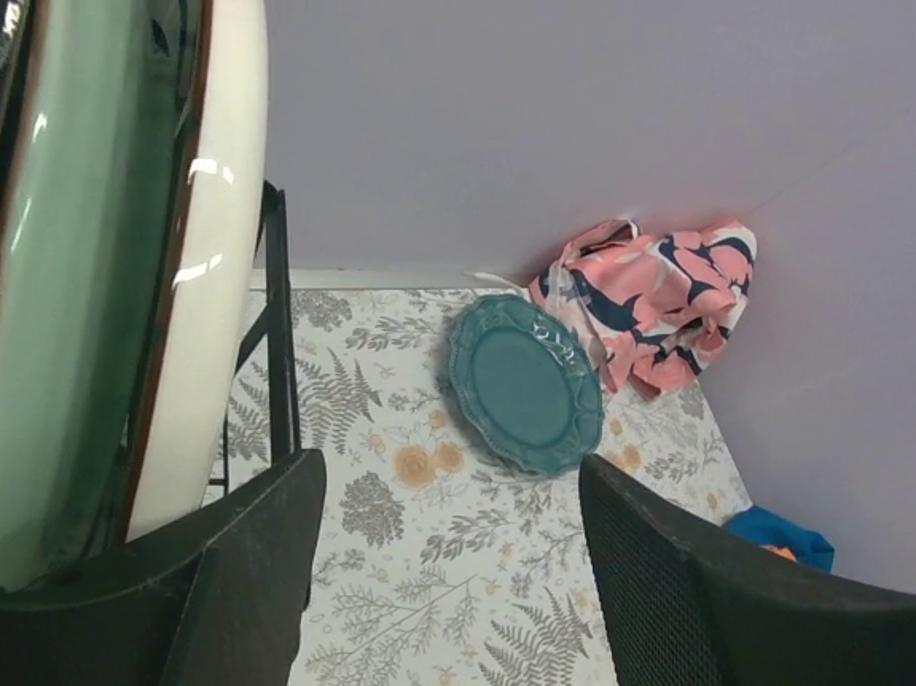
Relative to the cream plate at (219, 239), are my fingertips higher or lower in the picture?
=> lower
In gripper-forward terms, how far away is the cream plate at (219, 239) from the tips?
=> 1.2 cm
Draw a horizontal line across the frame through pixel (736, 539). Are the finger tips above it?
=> yes
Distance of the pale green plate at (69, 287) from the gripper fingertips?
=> 8.5 cm
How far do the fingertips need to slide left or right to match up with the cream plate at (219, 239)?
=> left 4.1 cm
